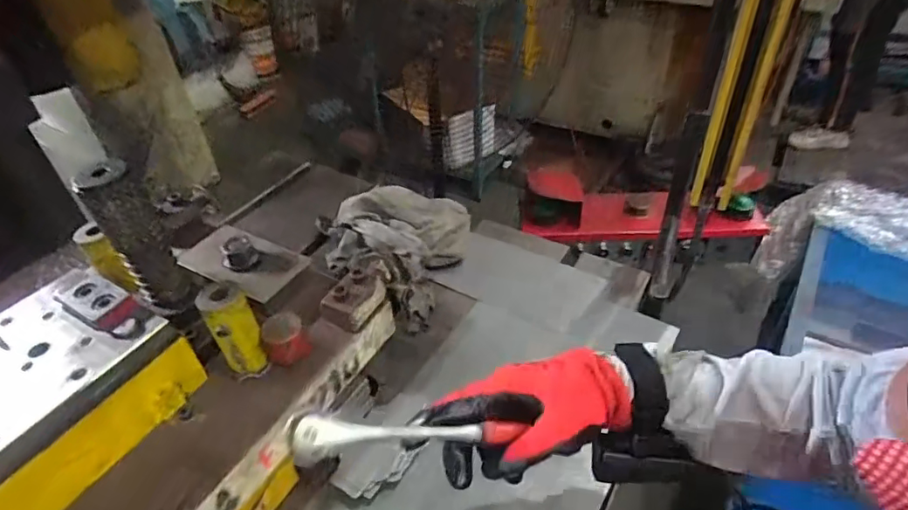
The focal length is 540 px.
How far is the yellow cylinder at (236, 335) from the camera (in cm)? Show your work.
Endpoints: (212, 283), (258, 376)
True span ≈ 9.9 cm
Span in pixels = √((258 − 212)² + (376 − 283)²) = 104 px
Distance from the camera = focal length × true span ÷ span in pixels = 540 × 9.9 ÷ 104 = 51.4 cm
